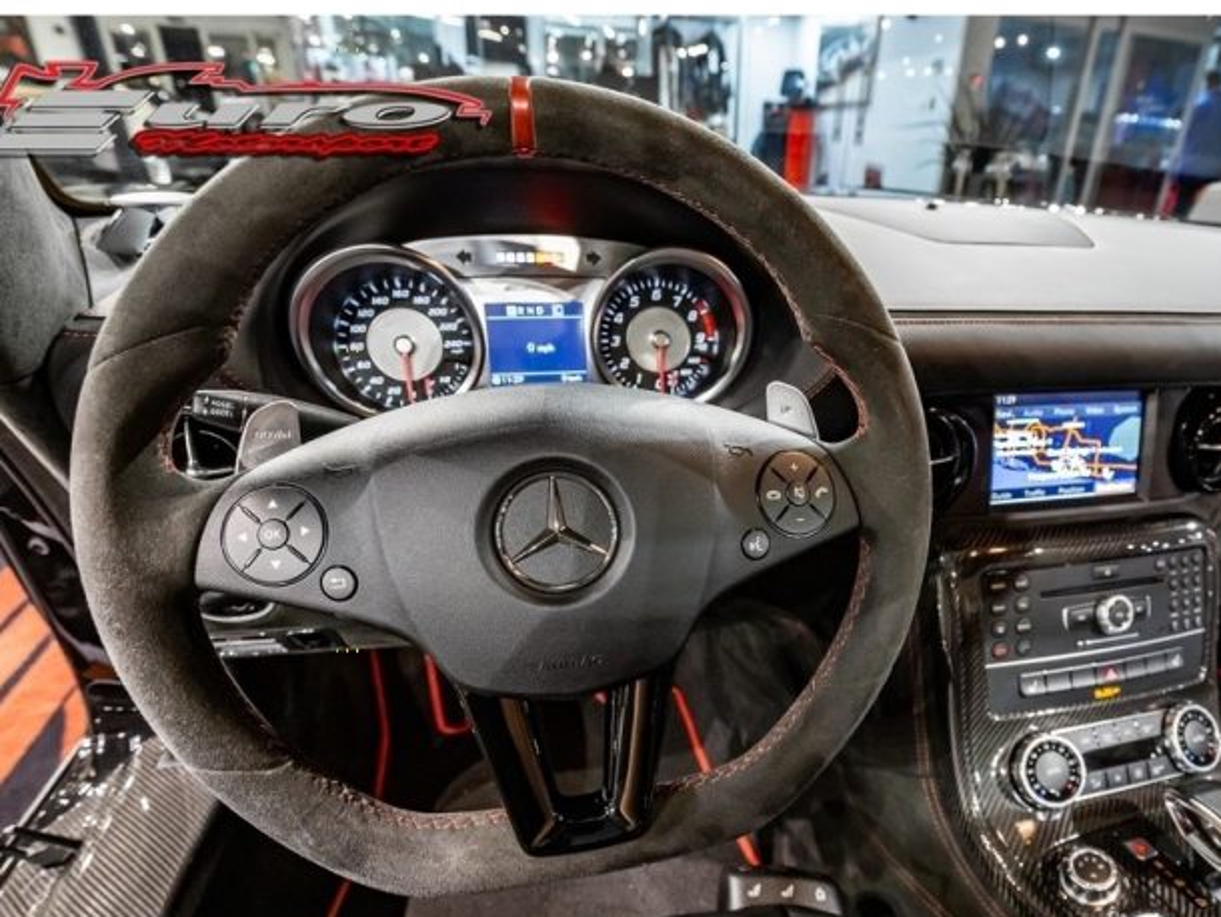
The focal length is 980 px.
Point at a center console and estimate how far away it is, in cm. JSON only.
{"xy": [1143, 803], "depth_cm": 67.6}
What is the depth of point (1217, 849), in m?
0.609
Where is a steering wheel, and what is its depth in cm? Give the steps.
Position in the image: (497, 523)
Endpoints: (77, 529), (929, 511)
Span in pixels = √((929 − 77)² + (529 − 511)²) = 852 px
Physical span ≈ 35.3 cm
Distance = focal length × physical span ÷ span in pixels = 980 × 35.3 ÷ 852 = 40.6 cm
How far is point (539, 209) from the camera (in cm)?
50.8
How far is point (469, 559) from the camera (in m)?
0.401
